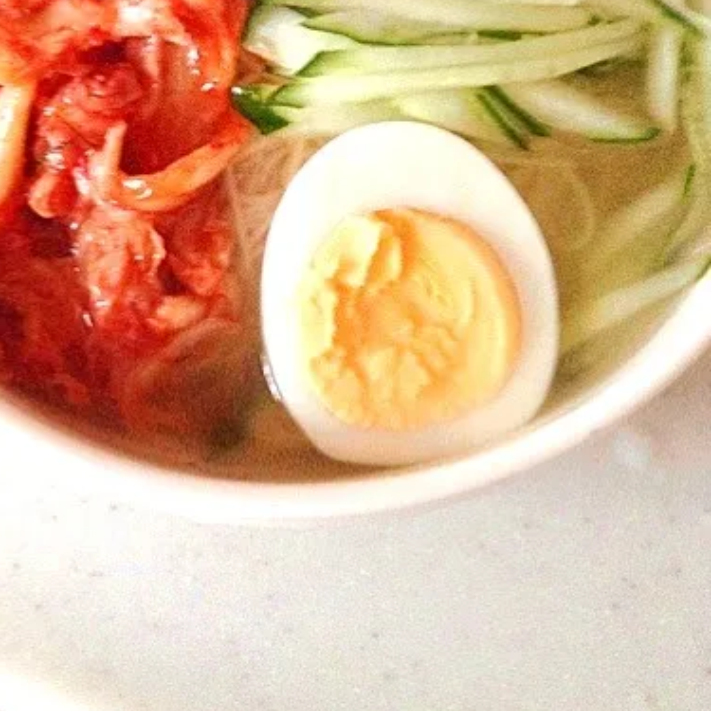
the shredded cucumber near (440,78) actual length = 5.8 centimetres
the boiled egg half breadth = 4.5 centimetres
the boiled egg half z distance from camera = 30.5 centimetres
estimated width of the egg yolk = 3.4 centimetres
